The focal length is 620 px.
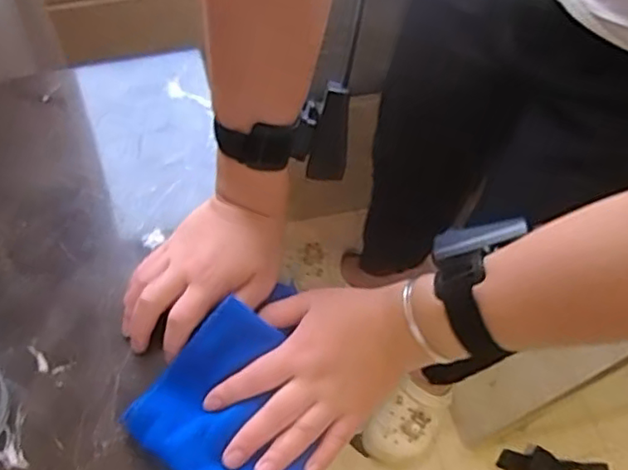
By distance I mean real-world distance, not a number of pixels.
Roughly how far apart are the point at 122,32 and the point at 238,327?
2.122ft

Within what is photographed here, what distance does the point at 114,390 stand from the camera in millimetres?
441

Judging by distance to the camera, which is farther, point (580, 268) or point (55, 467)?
point (55, 467)

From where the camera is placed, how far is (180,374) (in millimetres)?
425

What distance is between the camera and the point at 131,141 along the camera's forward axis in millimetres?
554

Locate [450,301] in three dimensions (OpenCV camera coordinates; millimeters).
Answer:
(87, 44, 412)

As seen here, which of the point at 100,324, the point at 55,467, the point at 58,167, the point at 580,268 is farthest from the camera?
the point at 58,167

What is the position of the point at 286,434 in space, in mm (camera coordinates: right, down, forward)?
(-19, 139, 422)

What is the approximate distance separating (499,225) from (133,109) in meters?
0.34

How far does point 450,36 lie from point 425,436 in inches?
28.68

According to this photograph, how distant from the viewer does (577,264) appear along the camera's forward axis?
14.77 inches

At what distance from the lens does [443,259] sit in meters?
0.46

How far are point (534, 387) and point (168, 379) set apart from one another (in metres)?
0.88

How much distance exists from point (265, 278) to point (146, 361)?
0.11 meters

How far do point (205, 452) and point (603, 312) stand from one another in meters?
0.26

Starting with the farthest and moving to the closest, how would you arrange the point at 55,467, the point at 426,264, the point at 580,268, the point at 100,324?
the point at 426,264, the point at 100,324, the point at 55,467, the point at 580,268

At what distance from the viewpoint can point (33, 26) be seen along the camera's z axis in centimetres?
76.0

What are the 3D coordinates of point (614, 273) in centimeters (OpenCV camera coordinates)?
(16.0, 2.2, 35.1)

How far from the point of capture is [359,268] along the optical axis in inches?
46.12

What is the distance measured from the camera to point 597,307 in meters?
0.35

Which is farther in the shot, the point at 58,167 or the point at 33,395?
the point at 58,167

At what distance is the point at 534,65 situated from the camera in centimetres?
54.6
